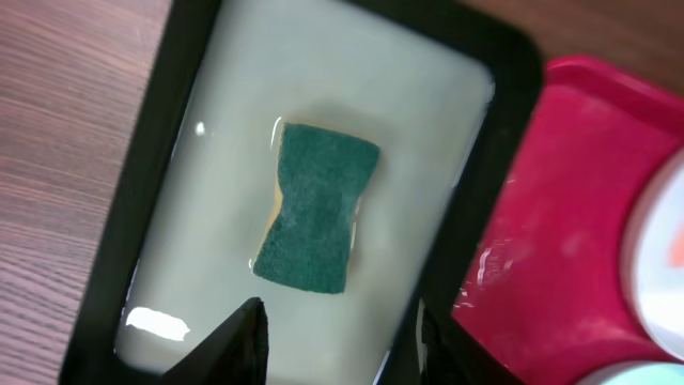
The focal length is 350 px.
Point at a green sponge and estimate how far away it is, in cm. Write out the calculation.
Pixel: (326, 158)
Opposite edges: (295, 286), (333, 132)
Span in pixels = √((333 - 295)² + (286 - 132)²) = 159 px
Physical span ≈ 8.8 cm
Distance from the camera = focal length × physical span / span in pixels = 350 × 8.8 / 159 = 19.4 cm
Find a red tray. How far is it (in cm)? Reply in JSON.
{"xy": [540, 306], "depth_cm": 24.6}
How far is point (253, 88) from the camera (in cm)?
20.4
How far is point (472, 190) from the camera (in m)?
0.21
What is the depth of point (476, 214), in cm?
20.1
